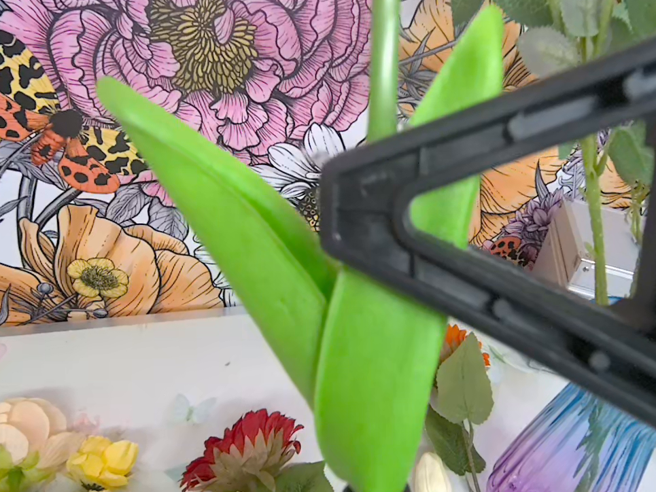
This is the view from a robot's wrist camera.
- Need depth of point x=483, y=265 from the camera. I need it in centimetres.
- About 7.4cm.
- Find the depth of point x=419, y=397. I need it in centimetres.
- About 8.3cm.
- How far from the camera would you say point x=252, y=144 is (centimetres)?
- About 50.1cm.
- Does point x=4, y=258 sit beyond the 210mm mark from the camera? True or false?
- True.
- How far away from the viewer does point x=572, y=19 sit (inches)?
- About 7.3in.
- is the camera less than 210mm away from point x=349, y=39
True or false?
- False.
